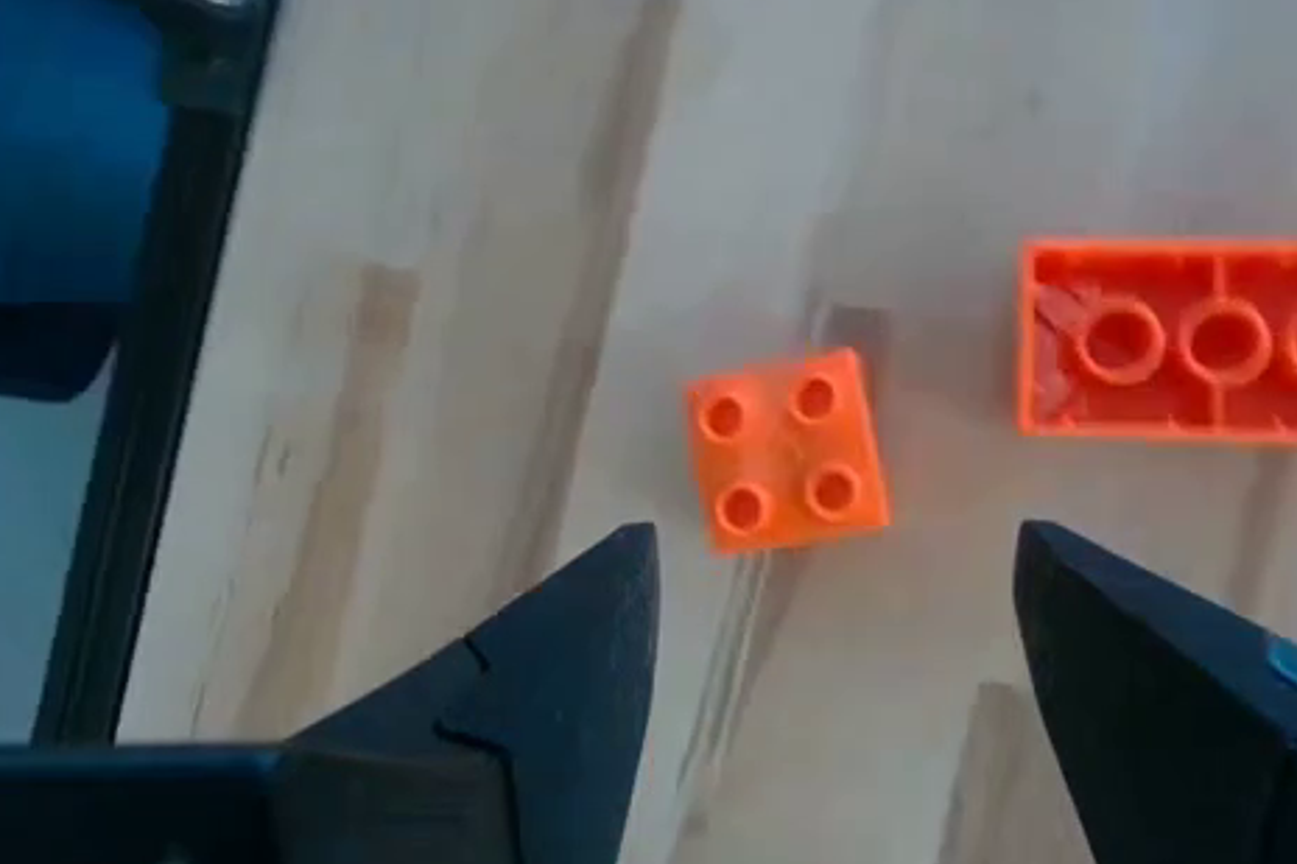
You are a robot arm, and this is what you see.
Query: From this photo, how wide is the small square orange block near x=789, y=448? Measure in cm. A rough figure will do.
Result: Around 3 cm, I'd say.
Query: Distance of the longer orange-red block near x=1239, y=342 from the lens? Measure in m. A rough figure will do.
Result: It's about 0.14 m away.
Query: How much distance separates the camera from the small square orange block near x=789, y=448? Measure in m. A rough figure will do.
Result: Somewhere near 0.16 m.
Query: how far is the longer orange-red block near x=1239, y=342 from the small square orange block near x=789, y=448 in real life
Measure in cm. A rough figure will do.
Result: Close to 8 cm.
